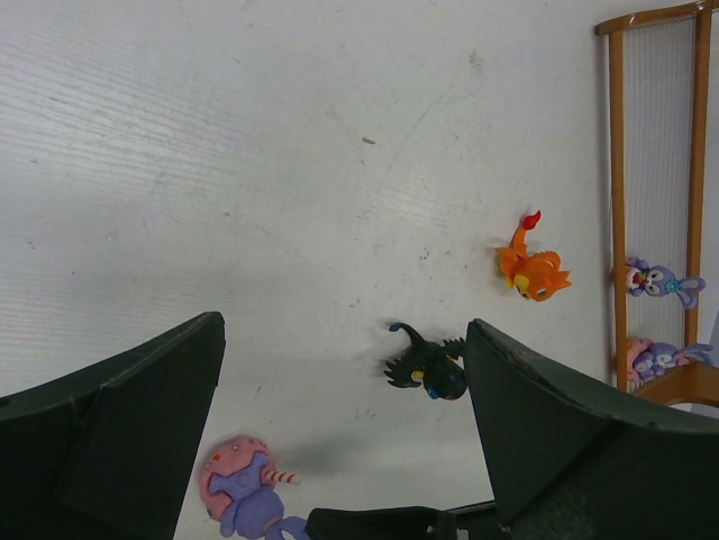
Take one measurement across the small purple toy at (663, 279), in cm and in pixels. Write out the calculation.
True size ≈ 3.5 cm
Edges: (658, 296), (667, 267)
Size in pixels = √((667 − 658)² + (296 − 267)²) = 30 px
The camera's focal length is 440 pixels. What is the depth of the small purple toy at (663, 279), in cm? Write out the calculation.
Distance = focal length × true size ÷ size in pixels = 440 × 3.5 ÷ 30 = 51.3 cm
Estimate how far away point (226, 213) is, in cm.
30.1
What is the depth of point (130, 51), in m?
0.26
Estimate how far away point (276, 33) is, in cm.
29.6
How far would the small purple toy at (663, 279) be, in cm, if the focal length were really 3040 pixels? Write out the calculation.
Distance = focal length × true size ÷ size in pixels = 3040 × 3.5 ÷ 30 = 354.7 cm
